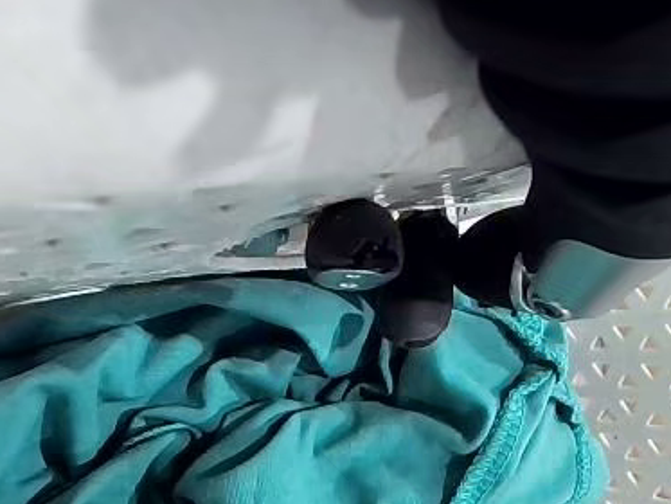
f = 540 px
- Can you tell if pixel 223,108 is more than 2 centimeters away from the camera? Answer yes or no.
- Yes
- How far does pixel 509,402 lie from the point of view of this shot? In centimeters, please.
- Pixel 509,402 sits about 15 centimeters away.
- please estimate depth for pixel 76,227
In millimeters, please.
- Maybe 69 millimeters.
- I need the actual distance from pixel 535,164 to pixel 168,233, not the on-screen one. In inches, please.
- Looks like 2 inches.
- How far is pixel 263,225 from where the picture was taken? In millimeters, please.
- I'd estimate 95 millimeters.
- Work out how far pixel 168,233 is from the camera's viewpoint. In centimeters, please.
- It's roughly 9 centimeters from the lens.
